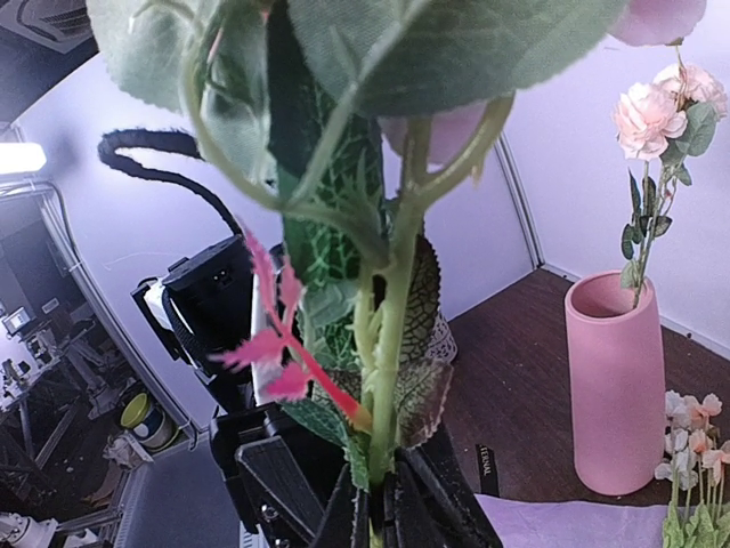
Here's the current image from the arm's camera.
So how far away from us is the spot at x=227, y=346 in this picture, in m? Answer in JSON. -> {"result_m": 0.202}
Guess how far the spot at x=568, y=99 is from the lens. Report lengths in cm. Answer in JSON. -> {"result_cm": 58.5}
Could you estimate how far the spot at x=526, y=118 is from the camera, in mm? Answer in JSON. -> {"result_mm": 737}
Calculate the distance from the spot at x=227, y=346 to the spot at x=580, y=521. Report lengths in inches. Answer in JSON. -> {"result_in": 17.5}
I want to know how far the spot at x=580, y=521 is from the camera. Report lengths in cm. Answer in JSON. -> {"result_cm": 35.0}
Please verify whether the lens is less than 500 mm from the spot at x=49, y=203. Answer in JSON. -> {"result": false}
